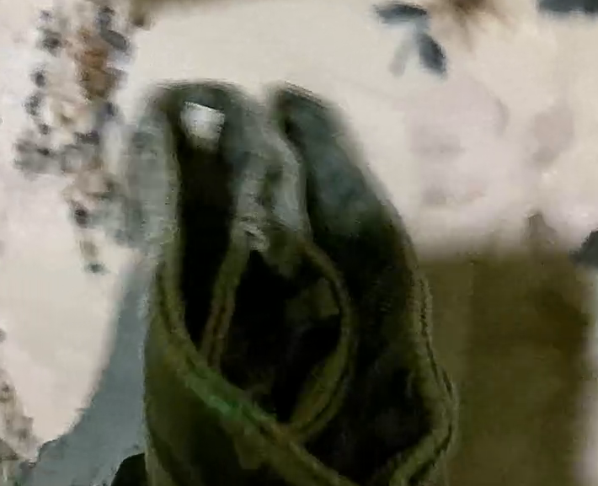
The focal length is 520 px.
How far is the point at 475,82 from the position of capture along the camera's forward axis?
17.9 cm

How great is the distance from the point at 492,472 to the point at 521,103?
0.136 m

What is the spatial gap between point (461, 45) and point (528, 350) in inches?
4.55

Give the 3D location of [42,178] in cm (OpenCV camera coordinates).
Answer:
(-21.9, -5.9, 40.7)

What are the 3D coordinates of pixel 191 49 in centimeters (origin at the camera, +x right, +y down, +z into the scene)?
(-6.0, -11.3, 28.1)

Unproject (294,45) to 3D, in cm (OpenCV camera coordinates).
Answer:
(-0.1, -9.4, 23.3)

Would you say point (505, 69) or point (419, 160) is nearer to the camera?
point (505, 69)

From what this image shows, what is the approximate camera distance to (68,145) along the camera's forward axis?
0.377 m

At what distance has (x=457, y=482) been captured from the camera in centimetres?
18.2

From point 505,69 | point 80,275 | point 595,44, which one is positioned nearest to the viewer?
point 595,44

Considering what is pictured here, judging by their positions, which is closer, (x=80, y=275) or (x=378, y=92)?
(x=378, y=92)

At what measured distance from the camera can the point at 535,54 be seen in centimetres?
16.3

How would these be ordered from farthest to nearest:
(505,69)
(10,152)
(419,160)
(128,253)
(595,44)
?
(10,152) > (128,253) > (419,160) > (505,69) > (595,44)

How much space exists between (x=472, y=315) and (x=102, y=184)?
263mm

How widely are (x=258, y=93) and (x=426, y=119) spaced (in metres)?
0.092

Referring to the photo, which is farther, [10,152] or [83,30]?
[10,152]

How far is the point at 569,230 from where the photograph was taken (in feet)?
0.523

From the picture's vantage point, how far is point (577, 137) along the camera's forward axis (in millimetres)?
157

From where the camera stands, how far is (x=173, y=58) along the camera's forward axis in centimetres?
29.2

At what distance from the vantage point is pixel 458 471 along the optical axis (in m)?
0.182

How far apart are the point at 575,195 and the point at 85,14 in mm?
383

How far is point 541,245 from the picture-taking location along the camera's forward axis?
6.54 inches

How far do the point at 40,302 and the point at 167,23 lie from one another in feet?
0.881
